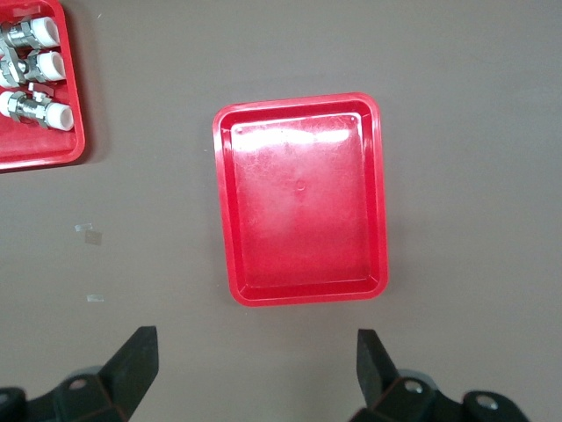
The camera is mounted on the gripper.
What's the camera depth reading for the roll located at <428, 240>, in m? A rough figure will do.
No roll in this image

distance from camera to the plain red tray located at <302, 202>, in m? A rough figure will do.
0.58 metres

